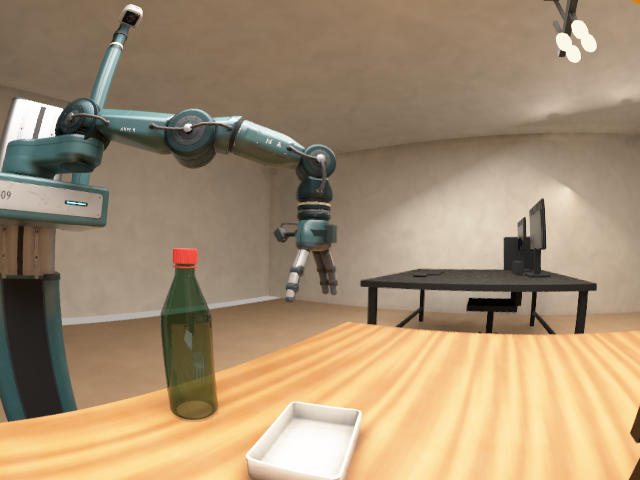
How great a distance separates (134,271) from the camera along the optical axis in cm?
381.8

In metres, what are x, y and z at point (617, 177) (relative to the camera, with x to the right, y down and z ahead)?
(4.894, -1.028, 2.931)

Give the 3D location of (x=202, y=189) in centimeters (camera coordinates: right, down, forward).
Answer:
(-214.1, -92.0, 497.8)

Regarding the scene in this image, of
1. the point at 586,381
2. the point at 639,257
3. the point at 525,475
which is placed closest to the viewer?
the point at 525,475

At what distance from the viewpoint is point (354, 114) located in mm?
3976

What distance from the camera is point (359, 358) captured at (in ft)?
1.88

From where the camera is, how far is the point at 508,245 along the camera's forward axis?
319.1 cm

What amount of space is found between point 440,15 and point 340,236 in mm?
4264

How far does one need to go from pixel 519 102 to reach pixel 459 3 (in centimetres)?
204.2

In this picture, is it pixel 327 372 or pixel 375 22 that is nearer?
pixel 327 372

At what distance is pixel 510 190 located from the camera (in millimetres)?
4013

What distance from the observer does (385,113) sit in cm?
388.4

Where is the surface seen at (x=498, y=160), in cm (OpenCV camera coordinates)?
(297.5, -132.5, 412.0)

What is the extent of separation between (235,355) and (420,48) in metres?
3.48

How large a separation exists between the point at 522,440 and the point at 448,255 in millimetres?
4715

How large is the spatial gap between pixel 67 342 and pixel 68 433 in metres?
3.02

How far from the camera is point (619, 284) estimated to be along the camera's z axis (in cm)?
287.9

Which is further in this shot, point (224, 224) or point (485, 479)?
point (224, 224)

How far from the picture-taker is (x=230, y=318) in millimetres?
4038

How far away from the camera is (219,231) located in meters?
5.33

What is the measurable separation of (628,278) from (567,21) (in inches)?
169.83

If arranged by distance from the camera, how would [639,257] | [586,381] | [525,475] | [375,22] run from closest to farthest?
[525,475] → [586,381] → [375,22] → [639,257]
